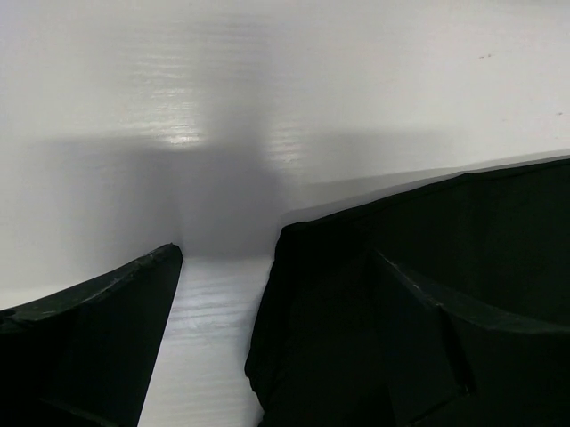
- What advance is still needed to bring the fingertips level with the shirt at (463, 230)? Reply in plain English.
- The approach-axis offset between the TCP and the shirt at (463, 230) is 2.1 cm.
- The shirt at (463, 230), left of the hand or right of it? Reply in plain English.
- To center on the shirt at (463, 230), the arm must translate right.
